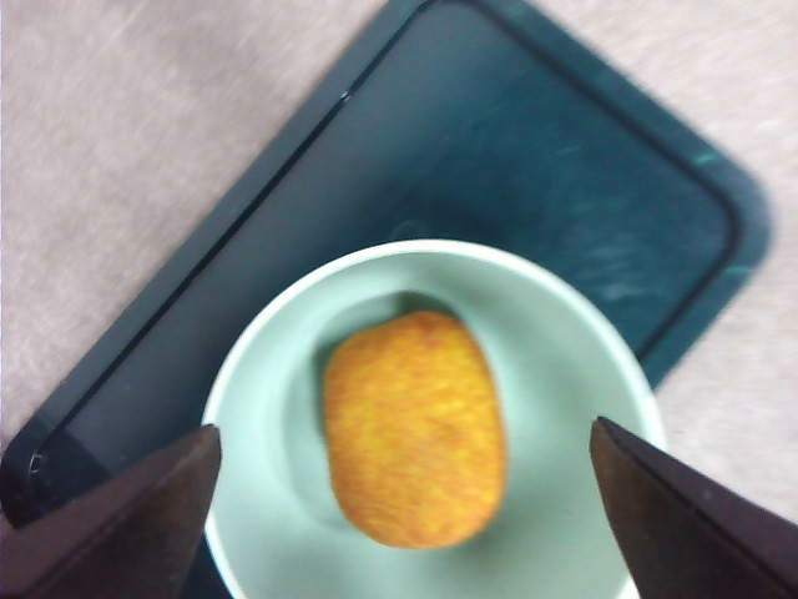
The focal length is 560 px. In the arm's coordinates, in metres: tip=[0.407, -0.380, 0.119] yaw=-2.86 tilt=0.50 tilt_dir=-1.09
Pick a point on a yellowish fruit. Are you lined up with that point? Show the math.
Yellowish fruit: at (414, 431)
Going straight down, the gripper lands at: (426, 422)
Offset right in the picture ≈ -0.004 m
Offset up in the picture ≈ -0.002 m
Picture right, in the arm's axes = (cos(yaw), sin(yaw)) = (cos(-2.86), sin(-2.86)) = (-0.961, -0.278)
Picture up, in the arm's axes = (-sin(yaw), cos(yaw)) = (0.278, -0.961)
Move = offset right · picture right + offset up · picture up = -0.004 · (-0.961, -0.278) + (-0.002) · (0.278, -0.961) = (0.003, 0.003) m
Target = tip + move = (0.407, -0.380) + (0.003, 0.003) = (0.410, -0.377) m
Distance to move = √(0.003² + 0.003²) = 0.004 m
Lined up (within 0.02 m)? 0.004 < 0.02, so yes
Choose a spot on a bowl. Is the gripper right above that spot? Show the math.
Bowl: at (561, 374)
Going straight down, the gripper lands at: (426, 422)
Offset right in the picture ≈ 0.040 m
Offset up in the picture ≈ 0.013 m
Picture right, in the arm's axes = (cos(yaw), sin(yaw)) = (cos(-2.86), sin(-2.86)) = (-0.961, -0.278)
Picture up, in the arm's axes = (-sin(yaw), cos(yaw)) = (0.278, -0.961)
Move = offset right · picture right + offset up · picture up = 0.040 · (-0.961, -0.278) + 0.013 · (0.278, -0.961) = (-0.035, -0.024) m
Target = tip + move = (0.407, -0.380) + (-0.035, -0.024) = (0.372, -0.404) m
Distance to move = √((-0.035)² + (-0.024)²) = 0.042 m
Lined up (within 0.02 m)? 0.042 ≥ 0.02, so no
